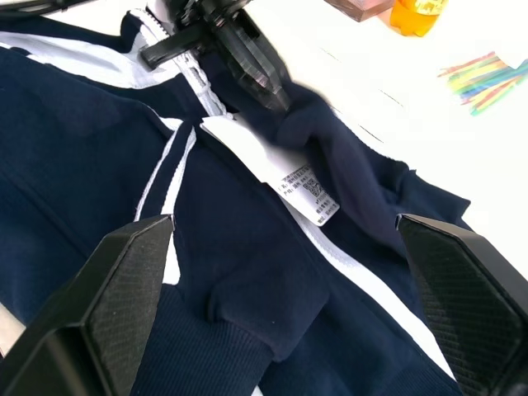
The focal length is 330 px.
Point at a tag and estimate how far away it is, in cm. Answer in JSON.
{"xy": [281, 168], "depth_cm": 23.5}
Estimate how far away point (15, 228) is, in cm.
17.4
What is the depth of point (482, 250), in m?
0.069
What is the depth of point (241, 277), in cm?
17.4
